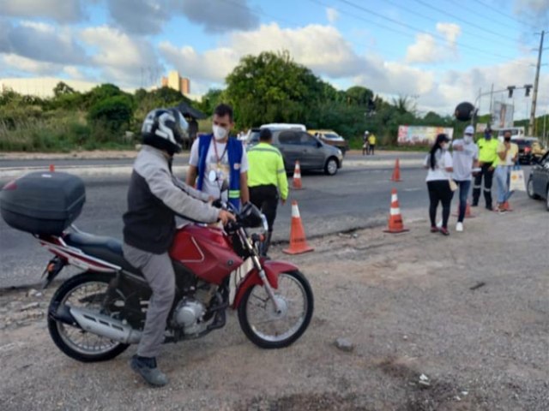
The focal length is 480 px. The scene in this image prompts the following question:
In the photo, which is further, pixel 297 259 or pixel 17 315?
pixel 297 259

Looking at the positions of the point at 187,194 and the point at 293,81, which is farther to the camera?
the point at 293,81

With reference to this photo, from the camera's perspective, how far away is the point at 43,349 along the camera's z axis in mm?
3869

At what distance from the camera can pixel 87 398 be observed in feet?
10.5

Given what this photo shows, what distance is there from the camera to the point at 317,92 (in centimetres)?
4528

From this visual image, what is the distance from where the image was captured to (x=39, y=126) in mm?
28188

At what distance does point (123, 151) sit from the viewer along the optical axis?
97.4 ft

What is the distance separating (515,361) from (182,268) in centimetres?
274

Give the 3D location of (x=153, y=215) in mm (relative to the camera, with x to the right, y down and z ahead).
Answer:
(-833, 68, 3301)

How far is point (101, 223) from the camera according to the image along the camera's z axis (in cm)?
857

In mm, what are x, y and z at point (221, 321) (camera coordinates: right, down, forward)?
(-412, 907, 3727)

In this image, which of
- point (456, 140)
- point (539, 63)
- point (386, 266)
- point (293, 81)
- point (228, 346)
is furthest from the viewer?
point (539, 63)

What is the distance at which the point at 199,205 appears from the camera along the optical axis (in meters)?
3.28

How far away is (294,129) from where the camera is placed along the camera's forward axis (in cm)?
1806

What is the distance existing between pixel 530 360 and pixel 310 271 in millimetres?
2796

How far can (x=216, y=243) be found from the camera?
3562 mm

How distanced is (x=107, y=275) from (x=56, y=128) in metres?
29.3

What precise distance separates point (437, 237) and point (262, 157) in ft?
12.8

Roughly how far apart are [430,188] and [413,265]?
2352mm

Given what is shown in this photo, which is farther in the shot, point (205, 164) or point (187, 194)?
point (205, 164)

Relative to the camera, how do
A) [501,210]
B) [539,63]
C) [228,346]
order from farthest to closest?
[539,63] > [501,210] > [228,346]

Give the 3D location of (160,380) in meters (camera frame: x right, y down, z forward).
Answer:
(-0.79, 1.23, 3.34)

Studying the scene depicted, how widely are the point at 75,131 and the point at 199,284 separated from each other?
1168 inches
